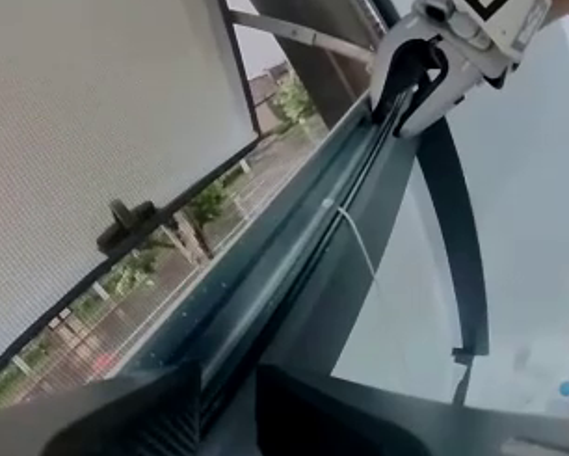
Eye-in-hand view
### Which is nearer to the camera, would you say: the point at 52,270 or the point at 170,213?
The point at 52,270

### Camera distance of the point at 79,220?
About 14.1 inches

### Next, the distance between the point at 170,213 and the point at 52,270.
About 9.0 inches

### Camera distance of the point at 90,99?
About 13.5 inches

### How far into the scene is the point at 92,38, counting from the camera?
About 12.6 inches

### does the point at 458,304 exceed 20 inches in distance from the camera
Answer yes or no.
Yes

